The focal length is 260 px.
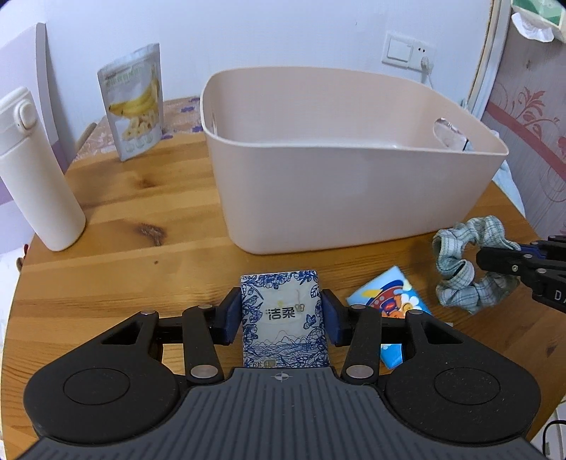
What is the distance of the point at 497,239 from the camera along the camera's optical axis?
15.0cm

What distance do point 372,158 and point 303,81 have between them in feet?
0.665

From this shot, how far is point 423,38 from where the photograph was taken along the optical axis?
18.96 inches

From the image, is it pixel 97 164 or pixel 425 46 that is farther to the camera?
pixel 425 46

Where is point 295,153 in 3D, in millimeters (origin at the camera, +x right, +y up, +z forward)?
(7, 43, 141)

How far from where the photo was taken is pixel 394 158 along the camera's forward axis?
15.1cm

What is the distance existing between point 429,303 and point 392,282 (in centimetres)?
6.6

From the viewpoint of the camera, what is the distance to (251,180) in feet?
0.513

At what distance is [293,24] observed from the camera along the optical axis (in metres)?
0.436

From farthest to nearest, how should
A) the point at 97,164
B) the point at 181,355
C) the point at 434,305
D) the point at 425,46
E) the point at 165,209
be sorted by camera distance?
the point at 425,46 > the point at 97,164 > the point at 165,209 > the point at 434,305 > the point at 181,355

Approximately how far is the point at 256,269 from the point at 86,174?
31.6 cm

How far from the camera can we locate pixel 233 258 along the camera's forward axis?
232 millimetres

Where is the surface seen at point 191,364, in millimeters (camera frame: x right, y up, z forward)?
(-25, -37, 63)

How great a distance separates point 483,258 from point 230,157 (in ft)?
0.633

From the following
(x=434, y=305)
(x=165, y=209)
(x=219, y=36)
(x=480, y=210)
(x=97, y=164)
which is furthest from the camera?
(x=219, y=36)

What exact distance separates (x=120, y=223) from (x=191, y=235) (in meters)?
0.092

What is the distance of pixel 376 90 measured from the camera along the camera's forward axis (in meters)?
0.312

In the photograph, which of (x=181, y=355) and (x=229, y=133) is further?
(x=229, y=133)

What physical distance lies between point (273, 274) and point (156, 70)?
0.367 meters

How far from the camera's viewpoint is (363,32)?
1.532ft

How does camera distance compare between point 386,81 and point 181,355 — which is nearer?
point 181,355

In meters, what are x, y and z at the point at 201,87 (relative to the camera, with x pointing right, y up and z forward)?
(-0.176, 0.318, 0.502)

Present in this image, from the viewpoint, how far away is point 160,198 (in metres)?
0.282
